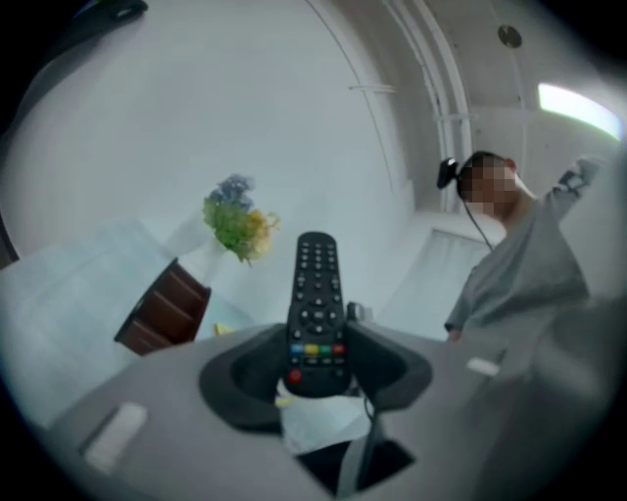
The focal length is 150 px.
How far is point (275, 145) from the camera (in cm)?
53.5
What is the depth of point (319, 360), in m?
0.087
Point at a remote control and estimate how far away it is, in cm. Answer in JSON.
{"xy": [316, 295], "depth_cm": 10.9}
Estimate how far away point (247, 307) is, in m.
0.660
